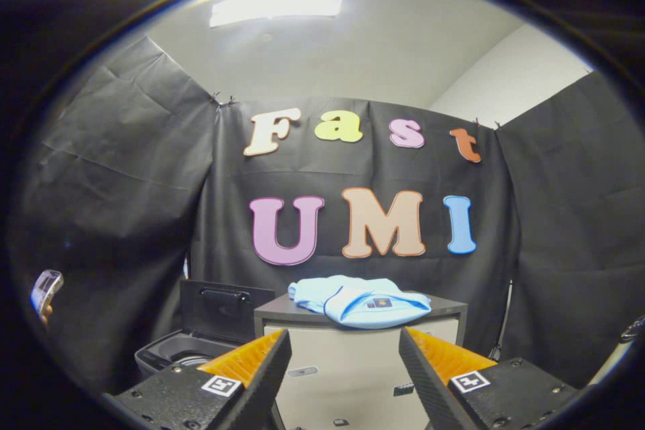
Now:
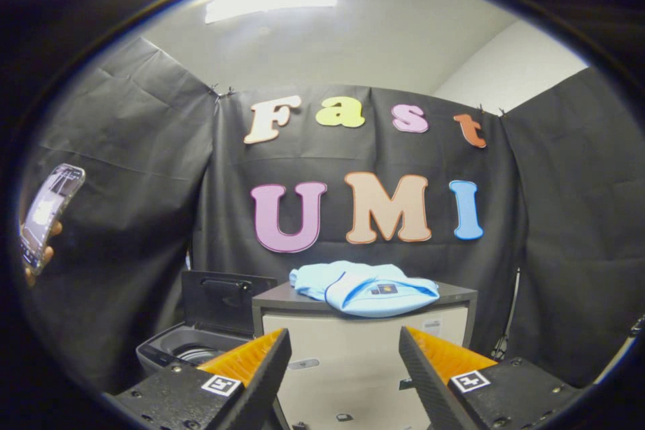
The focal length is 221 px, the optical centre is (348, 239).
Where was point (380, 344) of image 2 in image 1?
[375, 354]
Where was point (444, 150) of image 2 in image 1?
[439, 166]
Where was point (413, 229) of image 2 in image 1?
[407, 244]
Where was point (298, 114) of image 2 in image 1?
[297, 127]
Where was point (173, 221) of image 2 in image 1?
[172, 230]
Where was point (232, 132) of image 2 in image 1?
[232, 143]
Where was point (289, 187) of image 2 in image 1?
[287, 201]
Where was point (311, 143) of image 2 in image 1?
[309, 157]
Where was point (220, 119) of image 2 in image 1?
[220, 129]
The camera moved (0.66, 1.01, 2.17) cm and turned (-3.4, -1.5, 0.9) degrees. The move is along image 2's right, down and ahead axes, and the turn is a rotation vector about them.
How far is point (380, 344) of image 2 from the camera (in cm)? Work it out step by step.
Match in image 1: (375, 354)
Lens distortion: too large to triangulate
Estimated depth ~ 31.1 cm
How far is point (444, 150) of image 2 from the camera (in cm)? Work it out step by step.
Match in image 1: (439, 166)
Lens distortion: too large to triangulate
Estimated depth ~ 89.0 cm
